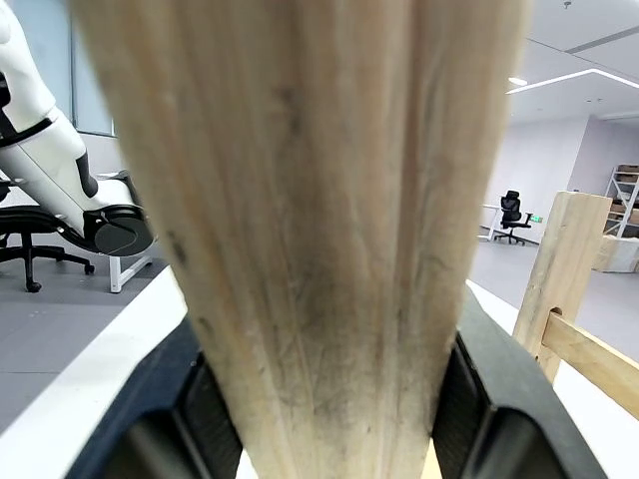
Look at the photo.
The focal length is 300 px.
The camera's distance to the spot at pixel 250,432 comes out to 0.067m.
The estimated depth of the spot at pixel 316,427 from the camera is 0.067m.
In camera coordinates, the spot at pixel 163,175 has a depth of 0.055m.
Looking through the camera, the spot at pixel 369,390 is about 0.063m away.
The distance from the camera to the spot at pixel 341,422 is 0.067m.
A string stretched from the spot at pixel 364,410 to the spot at pixel 341,422 would measure 0.006m.
Comparing the spot at pixel 364,410 and the spot at pixel 167,50, the more distant object is the spot at pixel 364,410.
